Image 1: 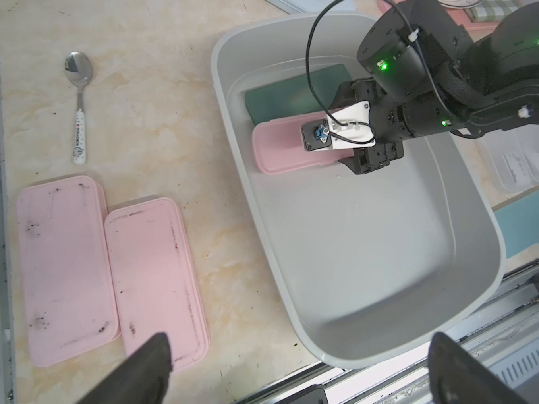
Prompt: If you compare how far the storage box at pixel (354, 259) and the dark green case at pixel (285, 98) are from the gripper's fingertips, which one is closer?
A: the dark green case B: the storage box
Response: B: the storage box

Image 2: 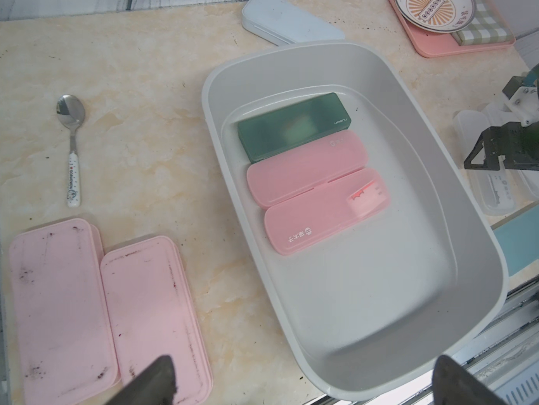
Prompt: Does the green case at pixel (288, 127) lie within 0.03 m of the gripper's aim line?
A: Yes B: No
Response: A: Yes

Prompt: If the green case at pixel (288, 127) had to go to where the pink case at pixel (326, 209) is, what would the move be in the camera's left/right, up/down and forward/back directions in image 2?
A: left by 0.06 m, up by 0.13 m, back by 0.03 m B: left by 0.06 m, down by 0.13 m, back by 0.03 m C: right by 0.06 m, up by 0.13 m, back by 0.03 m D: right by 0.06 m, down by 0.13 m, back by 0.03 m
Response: D: right by 0.06 m, down by 0.13 m, back by 0.03 m

